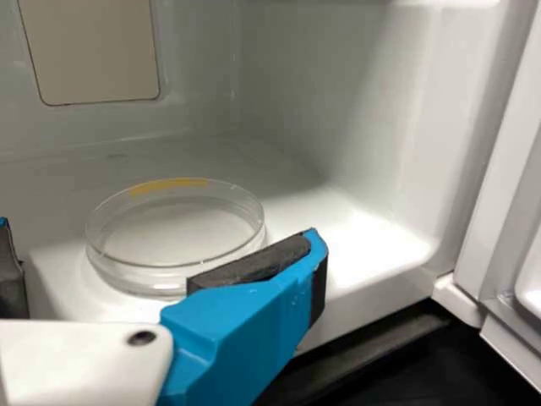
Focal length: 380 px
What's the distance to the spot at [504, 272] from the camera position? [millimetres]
187 mm.

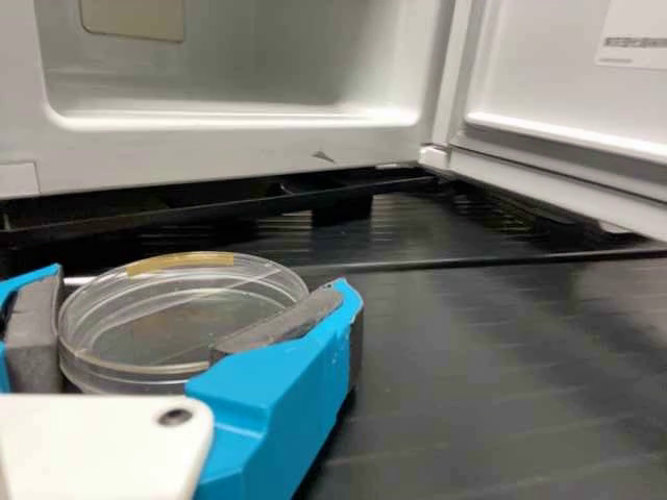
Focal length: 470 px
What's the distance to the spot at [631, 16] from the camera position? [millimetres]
245 mm.

